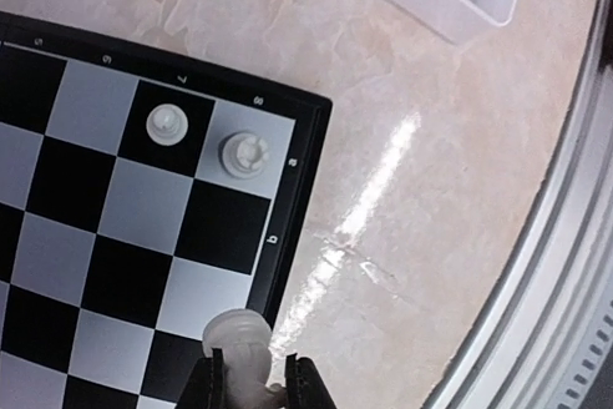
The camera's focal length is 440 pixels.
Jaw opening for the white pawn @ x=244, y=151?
Around 0.018m.

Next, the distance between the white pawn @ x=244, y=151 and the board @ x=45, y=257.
Around 0.090m.

